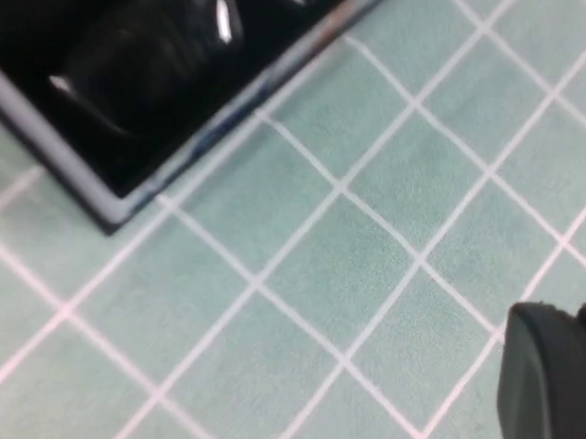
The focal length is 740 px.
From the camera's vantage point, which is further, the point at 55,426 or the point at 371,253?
the point at 371,253

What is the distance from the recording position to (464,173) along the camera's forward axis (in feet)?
0.920

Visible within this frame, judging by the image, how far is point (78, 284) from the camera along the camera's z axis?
0.233 metres

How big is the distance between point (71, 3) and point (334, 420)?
0.154 metres

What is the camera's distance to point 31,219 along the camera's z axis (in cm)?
23.4

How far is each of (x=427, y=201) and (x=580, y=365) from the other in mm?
186

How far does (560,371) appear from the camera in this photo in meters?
0.088

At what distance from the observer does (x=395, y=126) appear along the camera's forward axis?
278 mm

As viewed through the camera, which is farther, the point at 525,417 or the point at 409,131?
the point at 409,131

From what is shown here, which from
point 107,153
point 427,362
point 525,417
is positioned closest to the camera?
point 525,417

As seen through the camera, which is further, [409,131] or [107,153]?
[409,131]

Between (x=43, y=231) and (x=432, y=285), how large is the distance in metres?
0.134

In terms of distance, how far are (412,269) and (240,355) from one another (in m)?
0.070

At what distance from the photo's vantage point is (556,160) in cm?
29.2

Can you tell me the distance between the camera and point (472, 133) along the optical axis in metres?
0.286

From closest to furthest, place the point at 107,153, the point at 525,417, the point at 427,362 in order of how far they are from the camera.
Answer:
1. the point at 525,417
2. the point at 107,153
3. the point at 427,362

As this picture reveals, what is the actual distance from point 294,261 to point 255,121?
0.052 meters

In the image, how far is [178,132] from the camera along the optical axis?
219 mm

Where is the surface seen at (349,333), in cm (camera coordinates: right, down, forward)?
(1.9, 3.9, 25.1)

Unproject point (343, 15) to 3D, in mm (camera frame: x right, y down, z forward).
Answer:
(18, -72, 259)

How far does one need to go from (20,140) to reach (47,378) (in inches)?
2.99

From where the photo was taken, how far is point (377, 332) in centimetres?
25.4

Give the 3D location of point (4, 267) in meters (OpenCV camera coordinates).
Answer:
(-0.089, 0.015, 0.228)
